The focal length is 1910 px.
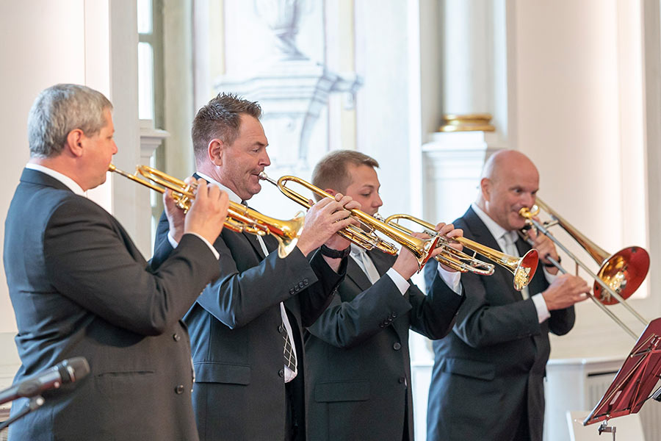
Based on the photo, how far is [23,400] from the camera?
524 cm

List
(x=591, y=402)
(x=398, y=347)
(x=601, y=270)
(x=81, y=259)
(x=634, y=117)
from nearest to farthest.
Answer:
(x=81, y=259), (x=398, y=347), (x=601, y=270), (x=591, y=402), (x=634, y=117)

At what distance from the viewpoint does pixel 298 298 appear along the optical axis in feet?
23.1

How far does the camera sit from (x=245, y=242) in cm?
688

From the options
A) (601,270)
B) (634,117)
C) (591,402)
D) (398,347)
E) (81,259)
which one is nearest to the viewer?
(81,259)

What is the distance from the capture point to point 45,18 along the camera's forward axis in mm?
8344

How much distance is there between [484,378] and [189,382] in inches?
133

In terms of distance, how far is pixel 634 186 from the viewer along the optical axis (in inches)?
580

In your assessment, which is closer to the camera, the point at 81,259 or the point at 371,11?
the point at 81,259

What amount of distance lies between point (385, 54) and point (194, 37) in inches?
52.0

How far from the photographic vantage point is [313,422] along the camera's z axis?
7.60 metres

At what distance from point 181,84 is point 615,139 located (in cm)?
399

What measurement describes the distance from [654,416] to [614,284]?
3.78 metres

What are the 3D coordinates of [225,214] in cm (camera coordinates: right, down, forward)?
(-31, -2, 561)

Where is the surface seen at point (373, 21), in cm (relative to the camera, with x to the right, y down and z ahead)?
(29, -134, 1292)

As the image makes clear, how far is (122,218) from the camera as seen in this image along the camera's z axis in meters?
8.63

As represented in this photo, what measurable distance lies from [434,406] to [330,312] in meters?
1.40

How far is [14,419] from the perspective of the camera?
158 inches

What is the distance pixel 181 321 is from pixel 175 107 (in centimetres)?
677

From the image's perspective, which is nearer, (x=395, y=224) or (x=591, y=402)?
(x=395, y=224)

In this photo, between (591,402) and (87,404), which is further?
(591,402)

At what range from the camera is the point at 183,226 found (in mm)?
6000

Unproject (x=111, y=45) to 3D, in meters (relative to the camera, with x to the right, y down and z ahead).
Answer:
(-0.98, -0.78, 8.51)
